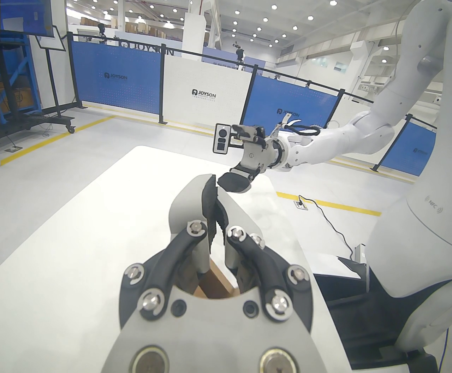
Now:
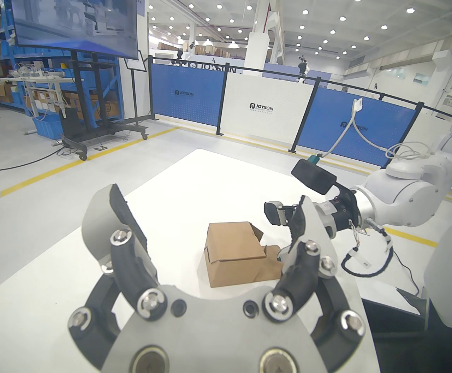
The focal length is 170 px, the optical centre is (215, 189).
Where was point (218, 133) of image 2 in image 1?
[161, 122]
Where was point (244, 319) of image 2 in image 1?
on the gripper
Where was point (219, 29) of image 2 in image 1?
[151, 6]
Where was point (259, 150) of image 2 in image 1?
[206, 139]
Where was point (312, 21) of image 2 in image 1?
[246, 7]
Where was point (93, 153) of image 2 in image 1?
[5, 156]
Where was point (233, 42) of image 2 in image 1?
[168, 22]
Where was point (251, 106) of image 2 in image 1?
[194, 93]
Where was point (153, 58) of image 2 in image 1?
[74, 35]
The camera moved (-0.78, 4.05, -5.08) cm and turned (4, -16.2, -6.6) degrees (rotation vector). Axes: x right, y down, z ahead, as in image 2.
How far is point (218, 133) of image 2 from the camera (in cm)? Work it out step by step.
In image 1: (161, 122)
Lens distortion: small
With the camera's turn undone = (161, 122) rotated by (-4, 16.2, 6.6) degrees = (218, 135)
Parallax in y = 135 - 133 = 2 px, too small to triangulate
Depth by eye ≈ 329.7 cm
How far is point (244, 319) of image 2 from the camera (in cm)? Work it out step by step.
In image 1: it moves with the camera, so can't triangulate
Depth by eye ≈ 5.5 cm
